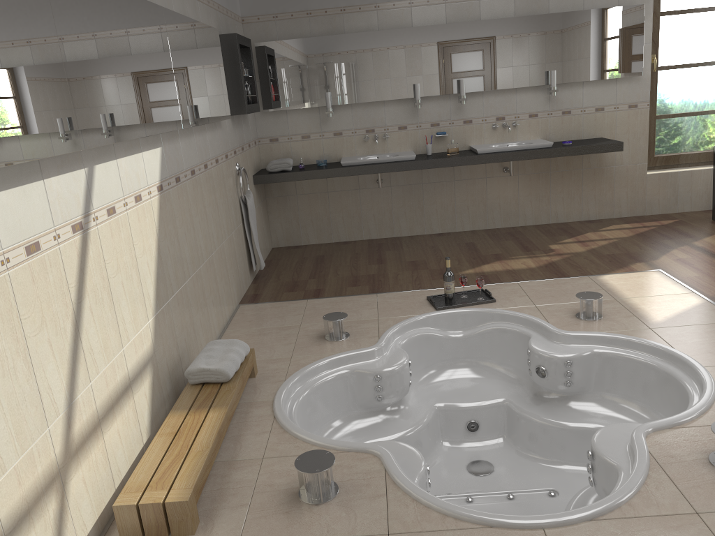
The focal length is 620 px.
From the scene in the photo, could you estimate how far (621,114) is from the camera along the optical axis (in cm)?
571

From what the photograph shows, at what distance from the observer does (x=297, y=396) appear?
3.14m

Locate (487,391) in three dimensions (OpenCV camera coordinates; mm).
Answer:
(783, 741, 3722)

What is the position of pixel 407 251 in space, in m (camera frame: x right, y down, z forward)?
(0.44, -0.15, 5.50)

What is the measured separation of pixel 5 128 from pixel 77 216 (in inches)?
22.3

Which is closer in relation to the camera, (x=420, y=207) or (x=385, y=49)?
(x=385, y=49)

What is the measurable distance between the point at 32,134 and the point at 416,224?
14.7ft

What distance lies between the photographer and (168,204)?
10.4 ft

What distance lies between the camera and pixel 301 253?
578 cm

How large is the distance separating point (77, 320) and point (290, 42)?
4.03m

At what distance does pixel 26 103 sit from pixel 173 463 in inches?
52.7

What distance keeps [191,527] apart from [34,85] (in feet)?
4.93

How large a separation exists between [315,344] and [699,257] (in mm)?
2946

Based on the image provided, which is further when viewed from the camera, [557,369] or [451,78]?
[451,78]

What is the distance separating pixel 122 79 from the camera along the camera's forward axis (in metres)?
2.50

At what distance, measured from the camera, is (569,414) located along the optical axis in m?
3.38

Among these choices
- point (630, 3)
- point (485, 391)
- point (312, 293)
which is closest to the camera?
point (485, 391)

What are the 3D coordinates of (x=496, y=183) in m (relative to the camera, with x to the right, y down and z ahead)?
(1.33, -0.80, 5.90)

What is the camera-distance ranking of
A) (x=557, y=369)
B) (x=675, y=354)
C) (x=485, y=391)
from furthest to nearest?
1. (x=485, y=391)
2. (x=557, y=369)
3. (x=675, y=354)

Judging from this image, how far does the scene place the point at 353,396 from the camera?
343cm

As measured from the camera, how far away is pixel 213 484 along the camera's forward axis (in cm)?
240

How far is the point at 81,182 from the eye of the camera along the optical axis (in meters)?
2.25

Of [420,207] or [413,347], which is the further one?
[420,207]
